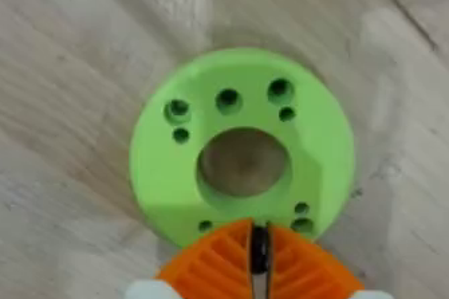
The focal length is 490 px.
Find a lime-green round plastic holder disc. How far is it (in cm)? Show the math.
Pixel: (188, 208)
Opposite edges: (130, 152), (352, 138)
Apparent size = √((352 − 130)² + (152 − 138)²) = 222 px
Actual size ≈ 8.4 cm
Depth = focal length × actual size / apparent size = 490 × 8.4 / 222 = 18.5 cm
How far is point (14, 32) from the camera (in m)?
0.18
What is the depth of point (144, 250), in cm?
22.6
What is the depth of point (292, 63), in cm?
17.1
